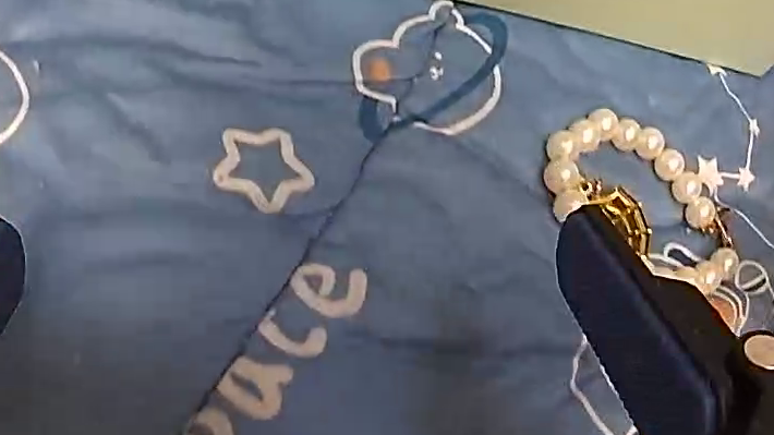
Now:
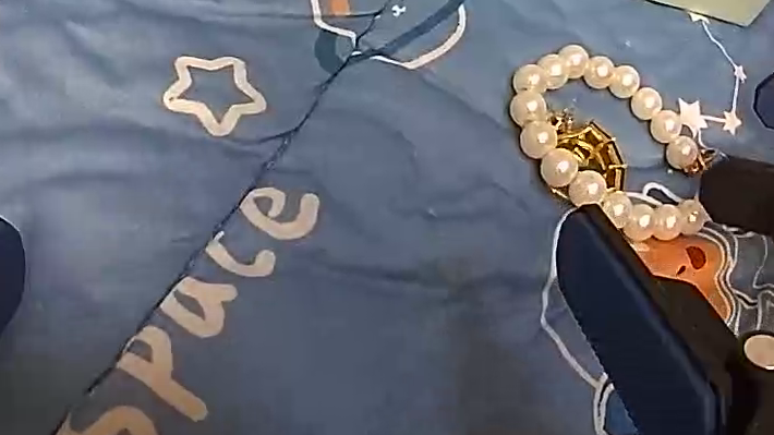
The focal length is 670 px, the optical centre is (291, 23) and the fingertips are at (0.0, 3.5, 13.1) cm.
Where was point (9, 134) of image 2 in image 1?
[57, 215]
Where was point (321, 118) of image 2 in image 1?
[364, 189]
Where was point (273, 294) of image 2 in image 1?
[324, 371]
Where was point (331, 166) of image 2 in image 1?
[376, 239]
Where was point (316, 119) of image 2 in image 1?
[360, 191]
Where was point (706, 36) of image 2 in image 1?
[724, 89]
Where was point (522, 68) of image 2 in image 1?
[555, 134]
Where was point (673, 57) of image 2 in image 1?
[692, 113]
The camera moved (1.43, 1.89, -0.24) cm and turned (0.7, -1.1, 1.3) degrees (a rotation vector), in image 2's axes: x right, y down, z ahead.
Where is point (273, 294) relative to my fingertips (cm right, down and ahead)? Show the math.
In image 1: (324, 371)
Lens distortion: too large to triangulate
Depth by eye ~ 12.4 cm
Right of the camera ~ -0.4 cm
Down from the camera ~ 5.3 cm
Offset = (right, down, depth) - fingertips = (-0.4, 5.3, 12.4) - (0.0, 3.5, 13.1) = (-0.4, 1.8, -0.7) cm
Between the fingers? maybe
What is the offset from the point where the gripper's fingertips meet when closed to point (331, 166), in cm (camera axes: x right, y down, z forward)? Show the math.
In image 1: (376, 239)
Lens distortion: too large to triangulate
Depth by eye ~ 14.9 cm
Right of the camera = (x - centre x) * depth / focal length = (331 - 291) * 14.9 / 670 = 0.9 cm
Down from the camera = (y - centre y) * depth / focal length = (166 - 23) * 14.9 / 670 = 3.2 cm
Offset = (right, down, depth) - fingertips = (0.9, 3.2, 14.9) - (0.0, 3.5, 13.1) = (0.9, -0.3, 1.8) cm
Between the fingers? no
